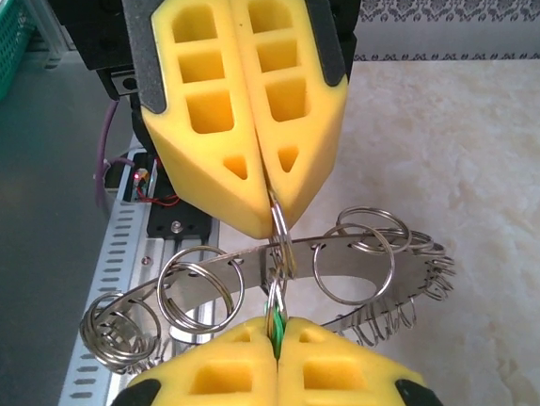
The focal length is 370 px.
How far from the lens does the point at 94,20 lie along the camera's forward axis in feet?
0.38

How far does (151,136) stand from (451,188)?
45.4cm

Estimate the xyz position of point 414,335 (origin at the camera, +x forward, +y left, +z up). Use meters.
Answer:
(0.354, -0.139, -0.128)

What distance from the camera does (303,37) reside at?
92 millimetres

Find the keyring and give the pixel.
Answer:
[353,264]

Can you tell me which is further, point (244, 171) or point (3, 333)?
point (3, 333)

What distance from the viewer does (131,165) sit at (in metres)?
0.49

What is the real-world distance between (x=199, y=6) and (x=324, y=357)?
86 mm

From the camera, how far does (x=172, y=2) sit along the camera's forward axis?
92 millimetres

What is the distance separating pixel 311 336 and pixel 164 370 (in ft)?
0.10

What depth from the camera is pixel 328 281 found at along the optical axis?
390 millimetres

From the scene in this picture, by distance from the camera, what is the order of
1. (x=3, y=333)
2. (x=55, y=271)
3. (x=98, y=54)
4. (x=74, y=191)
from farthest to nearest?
(x=74, y=191) > (x=55, y=271) > (x=3, y=333) > (x=98, y=54)

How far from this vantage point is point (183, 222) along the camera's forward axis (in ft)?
1.40

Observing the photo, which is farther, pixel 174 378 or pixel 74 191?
pixel 74 191

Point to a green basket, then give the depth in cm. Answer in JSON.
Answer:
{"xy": [0, 25], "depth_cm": 54.1}

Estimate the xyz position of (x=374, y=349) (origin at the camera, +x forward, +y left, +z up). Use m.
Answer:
(0.347, -0.099, -0.138)

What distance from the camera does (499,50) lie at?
2.298ft

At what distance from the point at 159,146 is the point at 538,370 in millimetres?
404

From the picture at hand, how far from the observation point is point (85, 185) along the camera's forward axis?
0.47m
